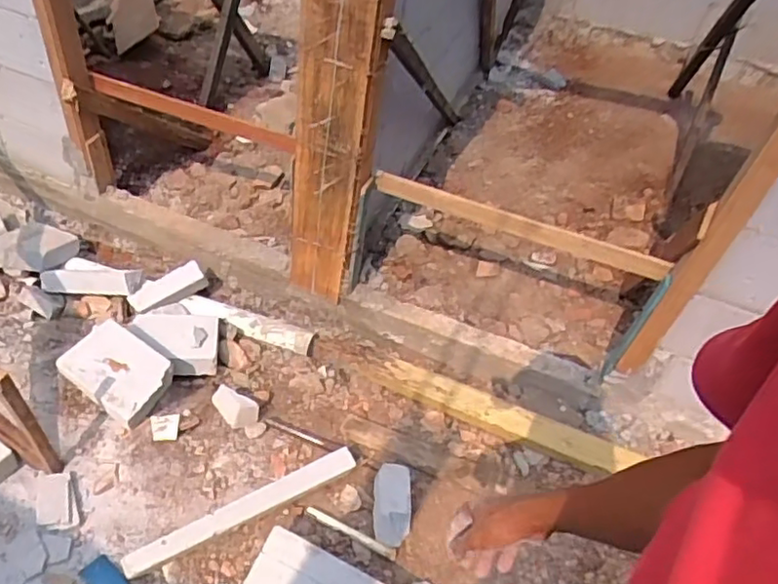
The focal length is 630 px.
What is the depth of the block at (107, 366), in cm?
178.0
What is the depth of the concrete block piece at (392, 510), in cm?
157.3
